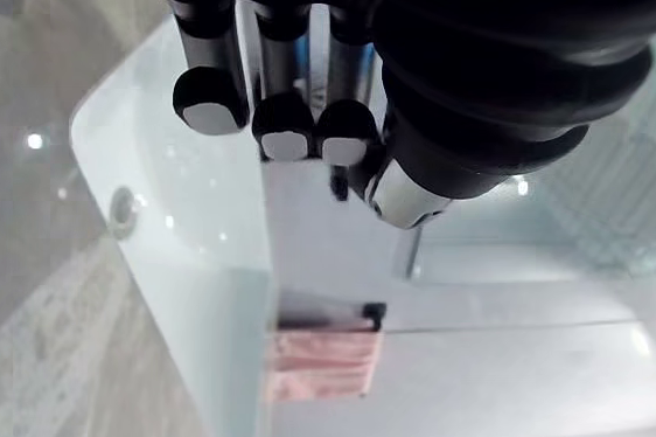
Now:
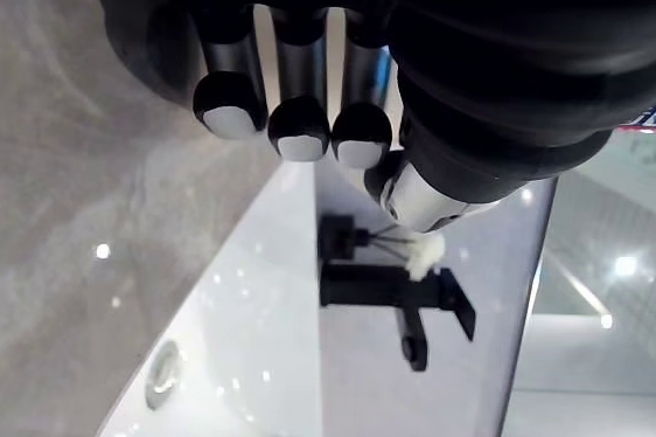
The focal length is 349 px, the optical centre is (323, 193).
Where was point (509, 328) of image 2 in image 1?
hidden
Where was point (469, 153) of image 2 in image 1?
on the gripper
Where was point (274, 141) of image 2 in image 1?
on the gripper
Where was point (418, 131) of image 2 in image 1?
on the gripper
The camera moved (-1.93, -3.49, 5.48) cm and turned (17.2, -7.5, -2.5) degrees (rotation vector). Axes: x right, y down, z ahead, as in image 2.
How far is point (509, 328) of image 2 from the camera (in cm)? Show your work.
In image 1: hidden, so can't triangulate
Depth by eye: about 47.0 cm
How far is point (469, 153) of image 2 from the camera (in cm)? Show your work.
In image 1: it moves with the camera, so can't triangulate
Depth by eye: about 6.5 cm
